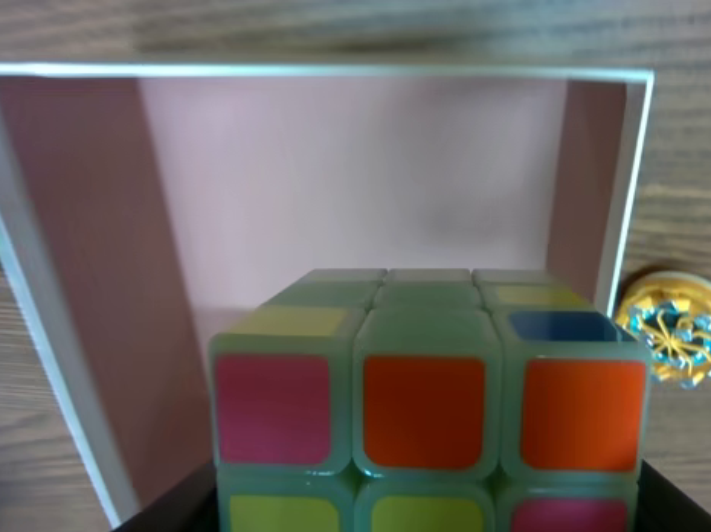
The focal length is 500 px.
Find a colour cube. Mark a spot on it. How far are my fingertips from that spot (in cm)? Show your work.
Where the fingertips would meet: pixel (420, 453), depth ≈ 9.5 cm
Colour cube: pixel (431, 390), depth ≈ 6.1 cm
Ahead = object depth − fingertip depth = 6.1 − 9.5 = -3.4 cm
Right of the fingertips ≈ 0.1 cm
Down from the fingertips ≈ -2.0 cm
Distance = √(ahead² + right² + down²) = √((-3.4)² + 0.1² + (-2.0)²) = 3.9 cm
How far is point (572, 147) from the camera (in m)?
0.21
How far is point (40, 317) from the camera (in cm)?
16.5
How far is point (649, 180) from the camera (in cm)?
22.4
